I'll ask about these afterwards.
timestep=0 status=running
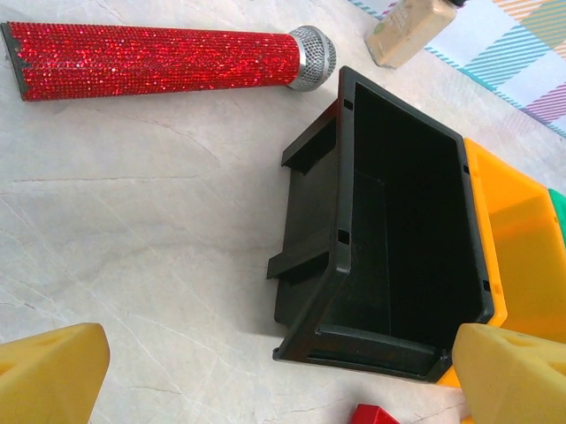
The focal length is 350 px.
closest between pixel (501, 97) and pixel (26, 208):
pixel (26, 208)
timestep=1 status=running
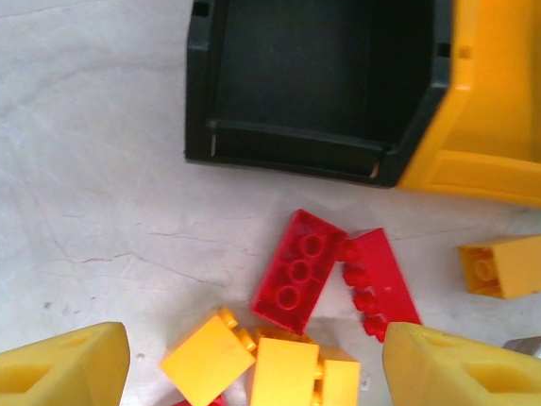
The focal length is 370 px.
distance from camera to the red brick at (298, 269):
0.212 meters
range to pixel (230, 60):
0.237 meters
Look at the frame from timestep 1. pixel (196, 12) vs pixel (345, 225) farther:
pixel (345, 225)
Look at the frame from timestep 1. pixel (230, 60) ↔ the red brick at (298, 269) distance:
0.138 meters
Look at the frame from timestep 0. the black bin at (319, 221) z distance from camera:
0.203 meters
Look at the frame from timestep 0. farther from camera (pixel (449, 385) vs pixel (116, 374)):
pixel (449, 385)
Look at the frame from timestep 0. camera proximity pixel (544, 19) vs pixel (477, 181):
pixel (477, 181)
